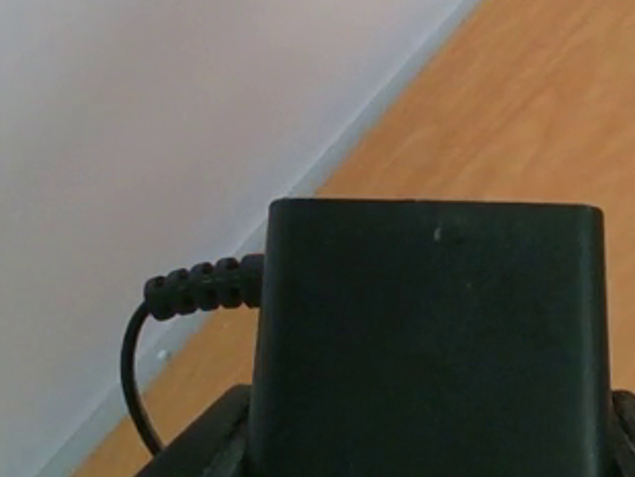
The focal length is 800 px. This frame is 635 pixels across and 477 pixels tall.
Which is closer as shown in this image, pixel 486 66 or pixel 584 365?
pixel 584 365

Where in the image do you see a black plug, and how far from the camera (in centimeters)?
(433,420), 7.5 centimeters

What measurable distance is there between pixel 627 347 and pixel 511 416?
235mm

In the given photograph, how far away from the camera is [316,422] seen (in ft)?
0.253

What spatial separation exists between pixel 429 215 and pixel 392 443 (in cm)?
2.2

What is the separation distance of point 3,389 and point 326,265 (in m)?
0.323

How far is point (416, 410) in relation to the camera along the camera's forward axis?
7.6 cm

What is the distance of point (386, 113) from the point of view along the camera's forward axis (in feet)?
1.211

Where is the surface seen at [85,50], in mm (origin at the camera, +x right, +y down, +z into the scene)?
(-77, -63, 273)

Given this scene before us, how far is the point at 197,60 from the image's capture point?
0.303 meters

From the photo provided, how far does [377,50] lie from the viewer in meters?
0.358

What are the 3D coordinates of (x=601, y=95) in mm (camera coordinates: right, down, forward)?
(117, -59, 315)

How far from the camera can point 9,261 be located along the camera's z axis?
0.319 m

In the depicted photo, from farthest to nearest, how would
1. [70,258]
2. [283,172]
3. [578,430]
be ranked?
1. [283,172]
2. [70,258]
3. [578,430]

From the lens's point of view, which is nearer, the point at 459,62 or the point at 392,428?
the point at 392,428

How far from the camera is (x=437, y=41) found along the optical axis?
36.6 centimetres

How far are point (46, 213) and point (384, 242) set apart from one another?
0.256 metres

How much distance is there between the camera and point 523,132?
0.329m
